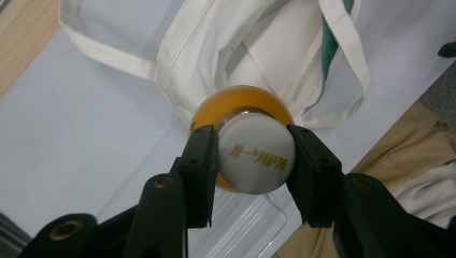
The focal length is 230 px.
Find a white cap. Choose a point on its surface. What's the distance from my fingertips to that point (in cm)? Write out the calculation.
Where the fingertips would meet: pixel (248, 144), depth ≈ 11.4 cm
White cap: pixel (255, 139), depth ≈ 8.8 cm
Ahead = object depth - fingertip depth = 8.8 - 11.4 = -2.6 cm
Right of the fingertips ≈ 0.1 cm
Down from the fingertips ≈ -0.4 cm
Straight-line distance = √(ahead² + right² + down²) = √((-2.6)² + 0.1² + (-0.4)²) = 2.6 cm
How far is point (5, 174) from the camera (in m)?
0.375
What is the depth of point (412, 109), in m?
0.468
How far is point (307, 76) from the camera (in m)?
0.317
